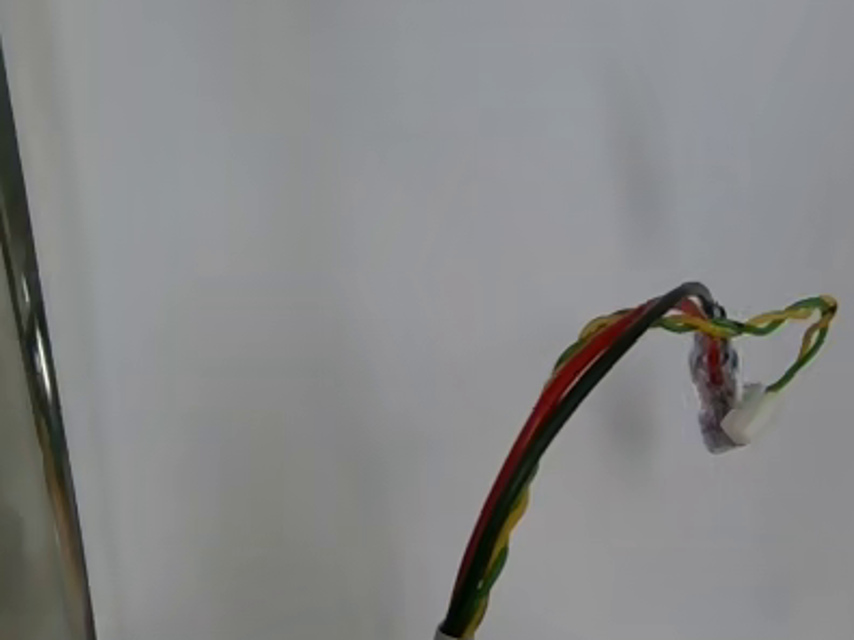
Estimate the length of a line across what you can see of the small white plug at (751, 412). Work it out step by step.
Physical size ~ 1.3 cm
Edge pixels: (731, 441), (766, 392)
Size in pixels = sqrt((766 - 731)**2 + (441 - 392)**2) = 60 px
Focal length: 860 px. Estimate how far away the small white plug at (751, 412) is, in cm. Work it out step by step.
Depth = focal length * physical size / size in pixels = 860 * 1.3 / 60 = 18.6 cm
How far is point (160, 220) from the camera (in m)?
0.178
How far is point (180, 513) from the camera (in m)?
0.201
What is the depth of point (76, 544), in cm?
20.4
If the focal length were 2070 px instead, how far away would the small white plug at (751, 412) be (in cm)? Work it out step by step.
Depth = focal length * physical size / size in pixels = 2070 * 1.3 / 60 = 44.9 cm
